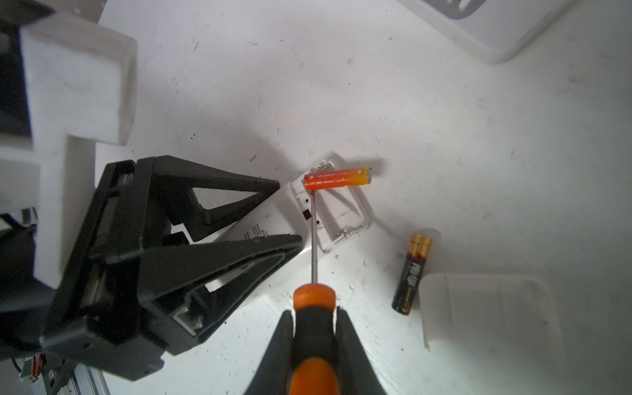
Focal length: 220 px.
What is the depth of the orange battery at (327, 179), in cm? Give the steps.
Real span: about 4.3 cm
Endpoints: (304, 182), (370, 175)
Span in pixels = sqrt((370 - 304)^2 + (182 - 175)^2) = 66 px
Distance = focal length * real span / span in pixels = 220 * 4.3 / 66 = 14.3 cm
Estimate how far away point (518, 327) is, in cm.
10.9
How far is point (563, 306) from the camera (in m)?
0.10
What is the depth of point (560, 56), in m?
0.12
